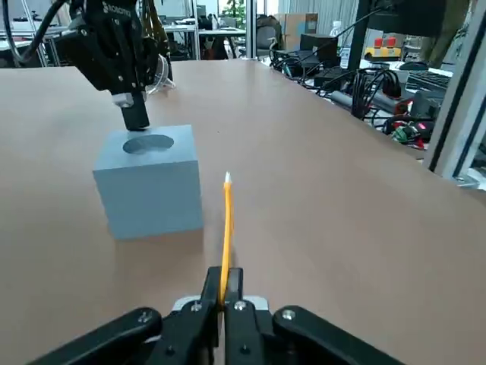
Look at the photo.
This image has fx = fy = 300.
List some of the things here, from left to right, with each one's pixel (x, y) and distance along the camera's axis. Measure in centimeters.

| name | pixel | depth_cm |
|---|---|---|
| gray box | [147, 182] | 25.8 |
| black monitor | [418, 17] | 84.1 |
| black keyboard | [419, 80] | 92.1 |

